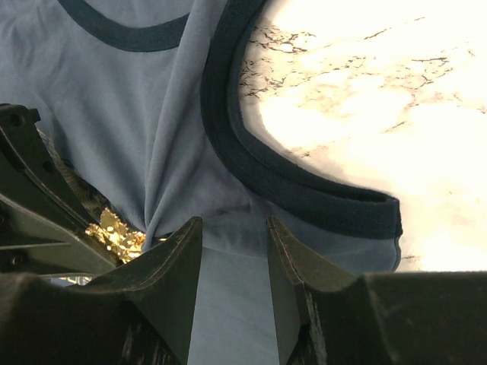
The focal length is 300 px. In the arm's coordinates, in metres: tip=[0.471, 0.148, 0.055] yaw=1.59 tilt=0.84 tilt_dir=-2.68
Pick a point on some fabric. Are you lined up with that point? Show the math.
Fabric: pixel (117, 104)
Spot straight below the gripper: (261, 209)
Offset right in the picture ≈ -0.115 m
Offset up in the picture ≈ 0.069 m
Picture right, in the arm's axes = (cos(yaw), sin(yaw)) = (cos(1.59), sin(1.59)) = (-0.019, 1.000)
Picture up, in the arm's axes = (-sin(yaw), cos(yaw)) = (-1.000, -0.019)
Move = offset right × picture right + offset up × picture up = -0.115 × (-0.019, 1.000) + 0.069 × (-1.000, -0.019) = (-0.067, -0.116) m
New position = tip + move = (0.471, 0.148) + (-0.067, -0.116) = (0.404, 0.032) m
Distance to move = √((-0.067)² + (-0.116)²) = 0.134 m
Lined up (within 0.02 m)? 0.134 ≥ 0.02, so no
